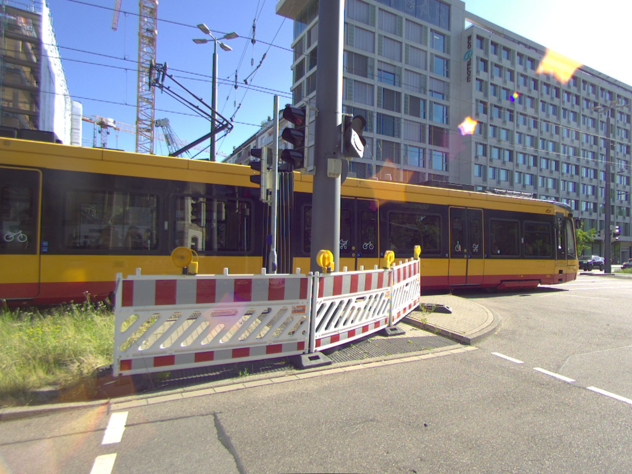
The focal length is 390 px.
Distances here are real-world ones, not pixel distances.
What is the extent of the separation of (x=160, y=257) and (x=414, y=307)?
17.9 ft

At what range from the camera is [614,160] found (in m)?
70.8

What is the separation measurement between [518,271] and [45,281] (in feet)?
44.4

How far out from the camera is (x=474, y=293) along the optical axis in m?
11.5

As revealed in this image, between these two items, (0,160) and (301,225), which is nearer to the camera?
(0,160)

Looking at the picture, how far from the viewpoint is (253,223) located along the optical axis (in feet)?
31.3

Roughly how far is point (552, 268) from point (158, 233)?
44.9 ft

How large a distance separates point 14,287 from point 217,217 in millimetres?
3939

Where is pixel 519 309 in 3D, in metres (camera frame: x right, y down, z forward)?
(4.65, 1.58, 8.77)

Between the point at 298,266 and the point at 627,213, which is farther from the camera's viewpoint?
the point at 627,213

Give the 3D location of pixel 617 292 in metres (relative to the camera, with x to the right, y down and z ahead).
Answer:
(10.26, 1.81, 12.94)

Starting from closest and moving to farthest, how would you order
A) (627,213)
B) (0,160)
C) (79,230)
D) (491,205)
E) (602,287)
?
1. (0,160)
2. (79,230)
3. (491,205)
4. (602,287)
5. (627,213)

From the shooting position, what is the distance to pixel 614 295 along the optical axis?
37.6 ft

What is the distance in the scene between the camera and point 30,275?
751 cm

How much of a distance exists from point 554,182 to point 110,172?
68280 mm

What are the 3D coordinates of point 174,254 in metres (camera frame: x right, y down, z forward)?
(-3.08, 0.37, 8.58)

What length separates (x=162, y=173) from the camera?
8.52 metres

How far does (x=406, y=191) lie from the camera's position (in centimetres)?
1141

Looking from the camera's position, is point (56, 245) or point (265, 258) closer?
point (56, 245)

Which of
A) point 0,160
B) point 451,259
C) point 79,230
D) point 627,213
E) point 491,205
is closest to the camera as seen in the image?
point 0,160

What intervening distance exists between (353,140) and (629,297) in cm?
1140

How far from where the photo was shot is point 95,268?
313 inches

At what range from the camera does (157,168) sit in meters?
8.49
